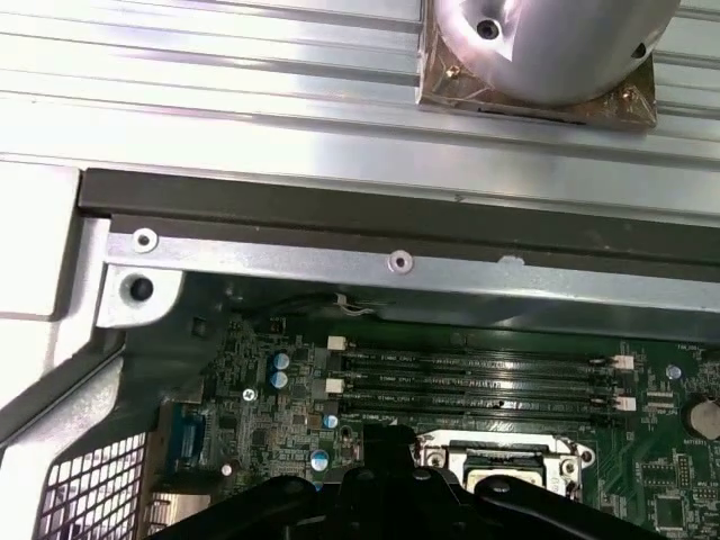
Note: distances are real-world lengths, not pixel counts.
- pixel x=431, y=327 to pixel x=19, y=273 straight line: 18.7cm
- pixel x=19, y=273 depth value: 8.3cm
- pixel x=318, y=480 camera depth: 21.7cm
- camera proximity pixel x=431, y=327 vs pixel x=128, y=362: pixel x=128, y=362
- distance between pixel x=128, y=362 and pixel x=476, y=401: 17.9cm
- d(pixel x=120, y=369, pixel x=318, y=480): 14.9cm
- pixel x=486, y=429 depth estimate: 22.9cm
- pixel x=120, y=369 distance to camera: 9.6cm
